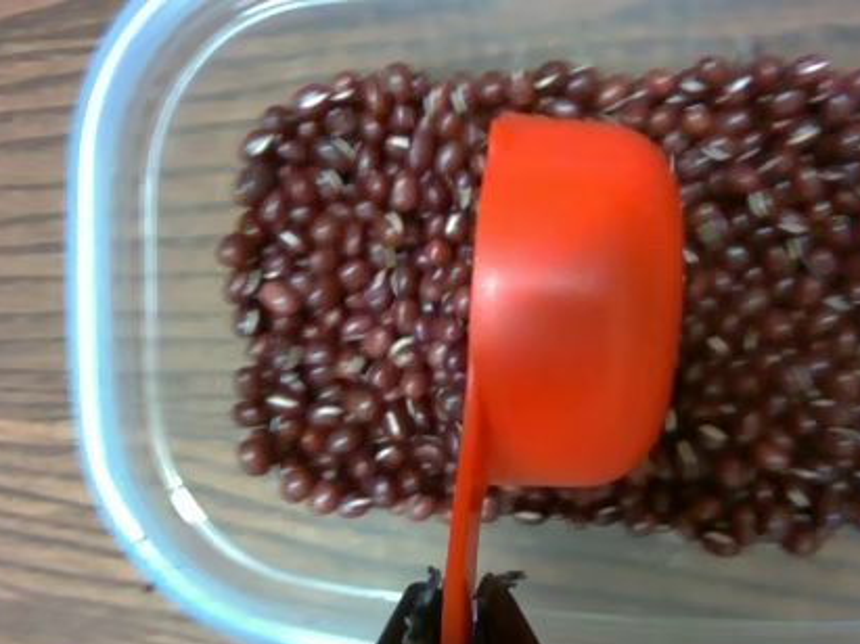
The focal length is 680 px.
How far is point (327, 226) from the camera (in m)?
0.134
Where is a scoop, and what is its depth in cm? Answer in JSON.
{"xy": [576, 264], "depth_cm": 9.0}
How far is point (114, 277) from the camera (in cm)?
18.6
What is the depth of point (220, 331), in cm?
18.4
